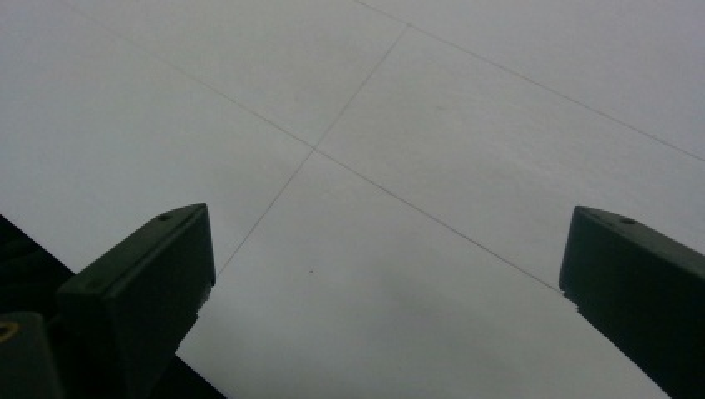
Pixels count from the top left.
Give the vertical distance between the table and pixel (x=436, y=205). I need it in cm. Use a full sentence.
Pixel (x=436, y=205) is 0.0 centimeters above the table.

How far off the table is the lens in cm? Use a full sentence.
The camera is 16.3 centimeters above the table.

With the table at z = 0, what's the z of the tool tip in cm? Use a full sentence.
To bring its tips level with the table, the hand must descend 5.4 centimeters.

